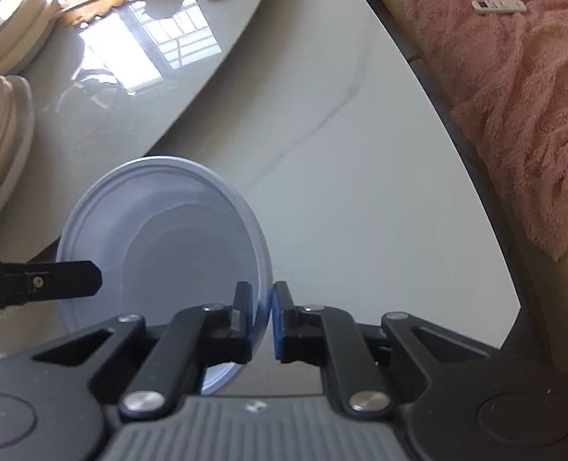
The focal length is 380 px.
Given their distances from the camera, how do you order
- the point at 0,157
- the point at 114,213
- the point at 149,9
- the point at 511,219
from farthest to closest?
the point at 511,219 → the point at 149,9 → the point at 0,157 → the point at 114,213

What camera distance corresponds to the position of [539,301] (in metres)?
0.659

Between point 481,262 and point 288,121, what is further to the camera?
point 288,121

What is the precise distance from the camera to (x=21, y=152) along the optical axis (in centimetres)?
26.7

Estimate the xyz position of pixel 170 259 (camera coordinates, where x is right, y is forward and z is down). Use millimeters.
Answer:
(-54, 178, 14)

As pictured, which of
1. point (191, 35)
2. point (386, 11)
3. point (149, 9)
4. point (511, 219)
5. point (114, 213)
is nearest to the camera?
point (114, 213)

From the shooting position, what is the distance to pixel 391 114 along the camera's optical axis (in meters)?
0.263

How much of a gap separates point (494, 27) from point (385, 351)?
0.859 m

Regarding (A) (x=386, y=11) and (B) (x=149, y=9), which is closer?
(B) (x=149, y=9)

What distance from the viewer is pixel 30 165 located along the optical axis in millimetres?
302

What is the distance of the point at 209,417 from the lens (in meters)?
0.054

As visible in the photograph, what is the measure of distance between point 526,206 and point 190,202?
64.2 cm

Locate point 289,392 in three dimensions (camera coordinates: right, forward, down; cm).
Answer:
(0.5, 21.9, 9.9)

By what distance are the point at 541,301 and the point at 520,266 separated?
9.4 cm

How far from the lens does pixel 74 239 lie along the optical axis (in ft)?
0.545

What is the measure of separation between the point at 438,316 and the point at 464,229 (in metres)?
0.058

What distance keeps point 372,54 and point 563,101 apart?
58.3 centimetres

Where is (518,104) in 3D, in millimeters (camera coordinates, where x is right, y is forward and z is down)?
(460, 616, -232)

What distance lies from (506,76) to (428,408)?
2.553ft

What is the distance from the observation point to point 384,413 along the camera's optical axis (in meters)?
0.057

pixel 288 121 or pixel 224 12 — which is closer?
pixel 288 121

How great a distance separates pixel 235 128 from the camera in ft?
0.934

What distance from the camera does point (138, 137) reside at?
10.98 inches
